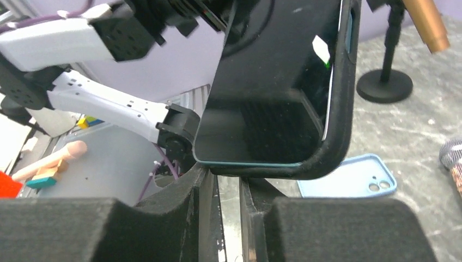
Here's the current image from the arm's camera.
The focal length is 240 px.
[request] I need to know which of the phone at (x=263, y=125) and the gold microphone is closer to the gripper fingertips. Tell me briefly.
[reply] Nearer: the phone
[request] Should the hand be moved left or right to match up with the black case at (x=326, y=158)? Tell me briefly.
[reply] Looks like right.
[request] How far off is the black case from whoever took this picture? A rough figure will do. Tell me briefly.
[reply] Approximately 70 mm.
